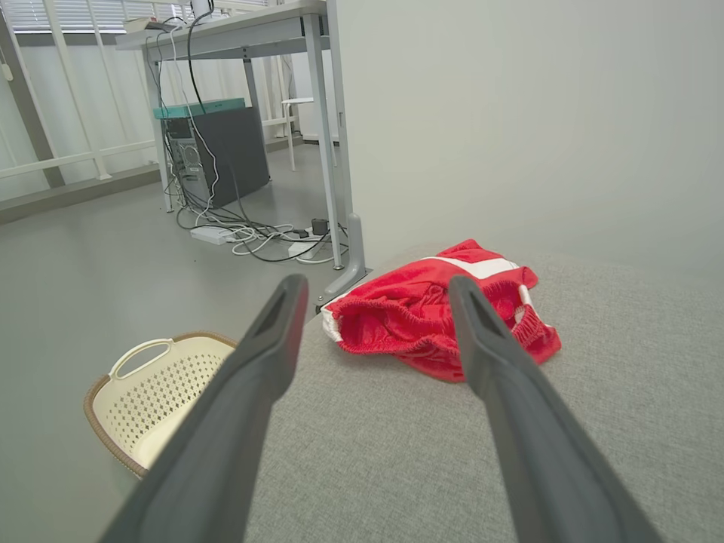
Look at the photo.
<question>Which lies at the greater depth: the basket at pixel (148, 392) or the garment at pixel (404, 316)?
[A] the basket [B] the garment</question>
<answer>A</answer>
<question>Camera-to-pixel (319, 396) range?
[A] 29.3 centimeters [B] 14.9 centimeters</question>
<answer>A</answer>
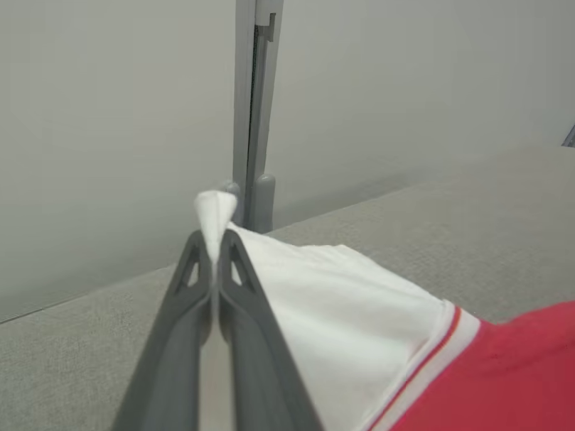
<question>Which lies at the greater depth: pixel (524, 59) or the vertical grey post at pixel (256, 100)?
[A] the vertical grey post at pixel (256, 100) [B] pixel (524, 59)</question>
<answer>B</answer>
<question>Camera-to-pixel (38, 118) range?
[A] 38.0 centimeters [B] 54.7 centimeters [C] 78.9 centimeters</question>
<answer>A</answer>
